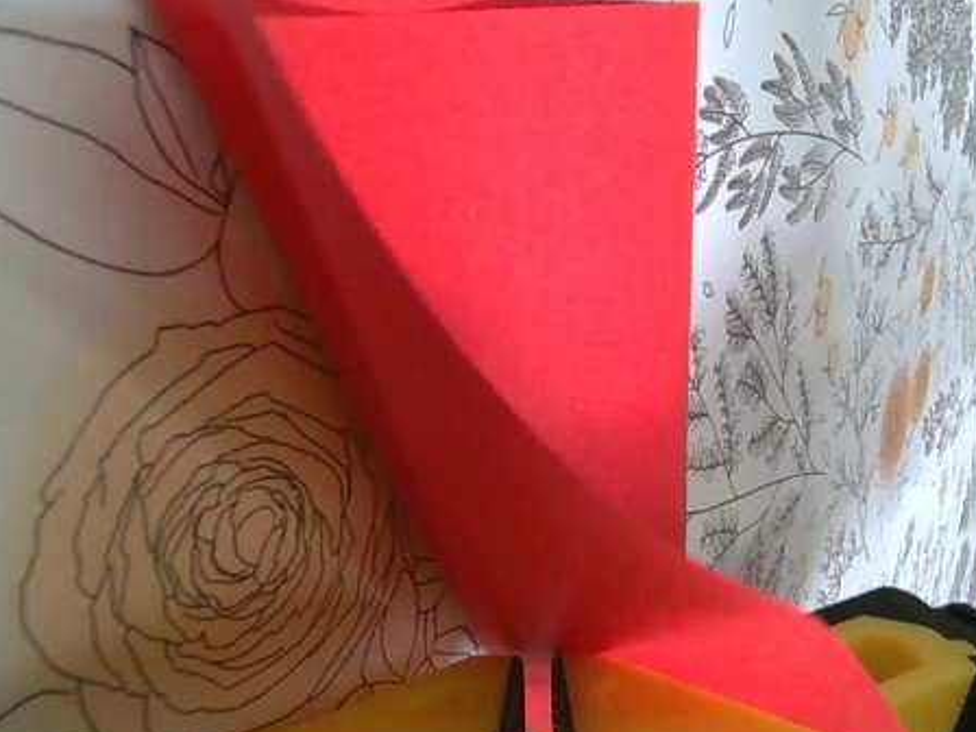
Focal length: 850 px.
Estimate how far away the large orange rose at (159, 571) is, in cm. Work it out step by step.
Real span ≈ 3.3 cm
Endpoints: (32, 638), (374, 460)
Span in pixels = √((374 − 32)² + (638 − 460)²) = 386 px
Distance from the camera = focal length × real span / span in pixels = 850 × 3.3 / 386 = 7.3 cm
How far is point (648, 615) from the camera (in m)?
0.092
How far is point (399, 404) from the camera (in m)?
0.079
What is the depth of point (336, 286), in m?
0.072
